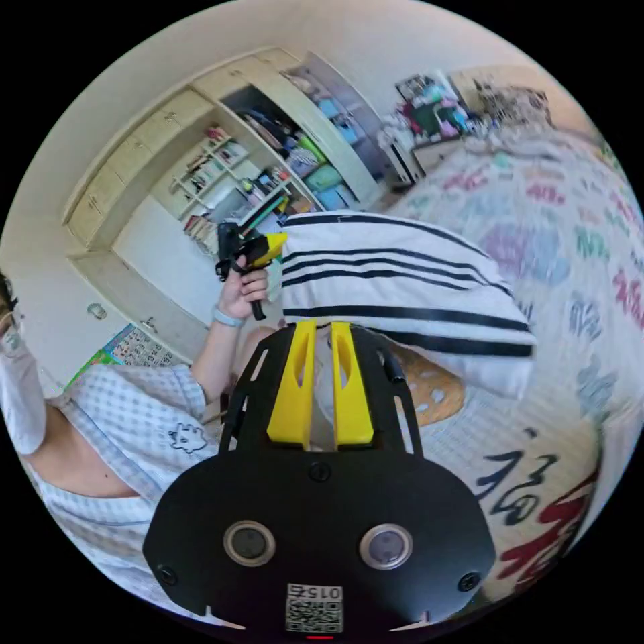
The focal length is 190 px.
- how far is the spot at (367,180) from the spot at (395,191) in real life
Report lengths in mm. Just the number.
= 571
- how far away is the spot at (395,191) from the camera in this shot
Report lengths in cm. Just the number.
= 167.5
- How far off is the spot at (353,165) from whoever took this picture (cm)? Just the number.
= 183.5
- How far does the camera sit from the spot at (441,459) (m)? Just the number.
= 0.161
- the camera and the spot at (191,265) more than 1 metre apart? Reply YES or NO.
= YES
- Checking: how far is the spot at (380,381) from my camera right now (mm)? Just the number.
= 77
